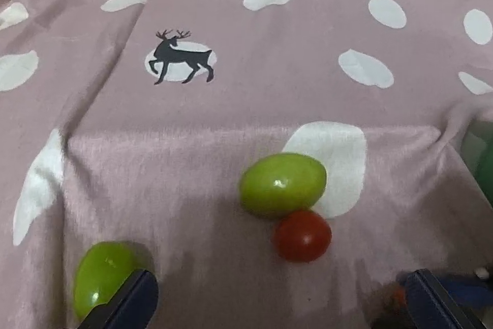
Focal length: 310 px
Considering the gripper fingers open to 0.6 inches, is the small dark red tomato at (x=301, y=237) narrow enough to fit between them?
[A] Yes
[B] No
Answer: B
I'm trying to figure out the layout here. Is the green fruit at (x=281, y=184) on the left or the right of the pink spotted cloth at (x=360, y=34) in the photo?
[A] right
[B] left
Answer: B
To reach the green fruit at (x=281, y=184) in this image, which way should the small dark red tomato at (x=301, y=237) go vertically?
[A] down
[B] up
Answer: B
